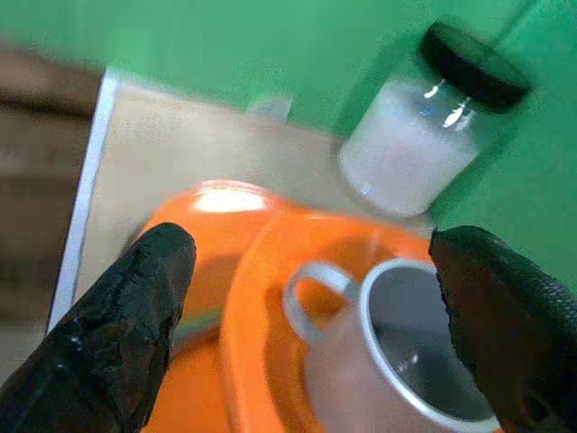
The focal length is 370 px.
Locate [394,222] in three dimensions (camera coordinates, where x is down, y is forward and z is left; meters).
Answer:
(0.009, 0.342, -0.099)

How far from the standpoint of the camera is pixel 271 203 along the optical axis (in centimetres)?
28.0

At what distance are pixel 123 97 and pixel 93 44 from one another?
53mm

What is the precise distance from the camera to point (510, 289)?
2.73 inches

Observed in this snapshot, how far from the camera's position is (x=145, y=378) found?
0.227ft

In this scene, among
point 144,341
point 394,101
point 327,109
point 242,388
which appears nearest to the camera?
point 144,341

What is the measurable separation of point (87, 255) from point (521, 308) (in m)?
0.218

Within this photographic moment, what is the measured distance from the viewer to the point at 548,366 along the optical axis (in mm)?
61

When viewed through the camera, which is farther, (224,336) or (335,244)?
(335,244)

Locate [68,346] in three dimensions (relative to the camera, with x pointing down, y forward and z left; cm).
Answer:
(2.1, 5.6, 3.4)

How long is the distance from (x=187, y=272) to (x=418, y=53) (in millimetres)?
257

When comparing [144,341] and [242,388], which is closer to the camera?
[144,341]

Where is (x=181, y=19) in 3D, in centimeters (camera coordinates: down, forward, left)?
(-16.0, 30.0, 8.9)

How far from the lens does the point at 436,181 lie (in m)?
0.309

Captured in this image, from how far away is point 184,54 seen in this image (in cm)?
32.3

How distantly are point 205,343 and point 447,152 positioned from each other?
22.6cm

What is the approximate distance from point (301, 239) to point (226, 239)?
61 mm

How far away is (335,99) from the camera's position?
365mm

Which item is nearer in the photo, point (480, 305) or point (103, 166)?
point (480, 305)

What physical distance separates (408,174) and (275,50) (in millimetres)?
161

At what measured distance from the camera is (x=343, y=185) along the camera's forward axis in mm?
345

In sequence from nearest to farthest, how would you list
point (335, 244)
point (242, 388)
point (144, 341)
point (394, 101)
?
point (144, 341) < point (242, 388) < point (335, 244) < point (394, 101)

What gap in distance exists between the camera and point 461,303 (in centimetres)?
8.7
